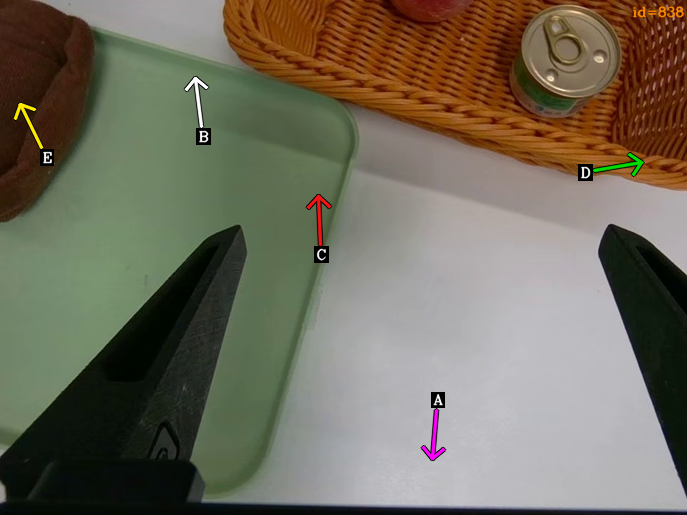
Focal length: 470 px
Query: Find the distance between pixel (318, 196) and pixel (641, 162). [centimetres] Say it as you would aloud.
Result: Twenty centimetres.
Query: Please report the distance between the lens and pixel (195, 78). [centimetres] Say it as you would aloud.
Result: Thirty-four centimetres.
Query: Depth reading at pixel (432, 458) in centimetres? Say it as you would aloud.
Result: Twenty-nine centimetres.
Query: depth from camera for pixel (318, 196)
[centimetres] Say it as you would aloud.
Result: Thirty-two centimetres.
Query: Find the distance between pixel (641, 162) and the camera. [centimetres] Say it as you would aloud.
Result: Twenty-four centimetres.
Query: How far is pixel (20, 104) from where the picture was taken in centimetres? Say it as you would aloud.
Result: Twenty-seven centimetres.
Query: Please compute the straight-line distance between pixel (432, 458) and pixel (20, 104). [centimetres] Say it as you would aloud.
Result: Thirty-two centimetres.
